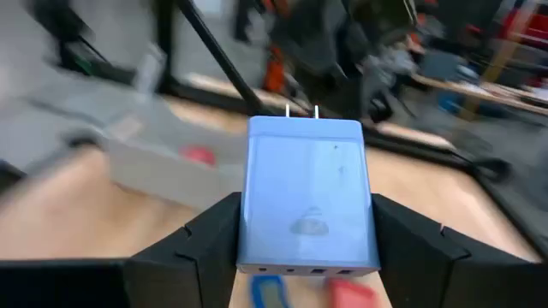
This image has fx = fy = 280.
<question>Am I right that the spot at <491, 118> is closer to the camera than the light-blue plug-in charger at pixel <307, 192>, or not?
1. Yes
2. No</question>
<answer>2. No</answer>
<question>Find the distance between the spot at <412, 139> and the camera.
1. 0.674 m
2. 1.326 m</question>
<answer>1. 0.674 m</answer>
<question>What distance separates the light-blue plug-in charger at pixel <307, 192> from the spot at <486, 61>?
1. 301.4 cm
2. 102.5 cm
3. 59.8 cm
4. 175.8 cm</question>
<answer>1. 301.4 cm</answer>
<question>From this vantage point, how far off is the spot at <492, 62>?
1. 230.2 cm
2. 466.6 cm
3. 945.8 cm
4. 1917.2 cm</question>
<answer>1. 230.2 cm</answer>
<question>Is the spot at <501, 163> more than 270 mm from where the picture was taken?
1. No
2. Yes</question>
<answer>2. Yes</answer>
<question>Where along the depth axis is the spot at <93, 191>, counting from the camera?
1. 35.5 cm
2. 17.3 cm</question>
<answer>1. 35.5 cm</answer>
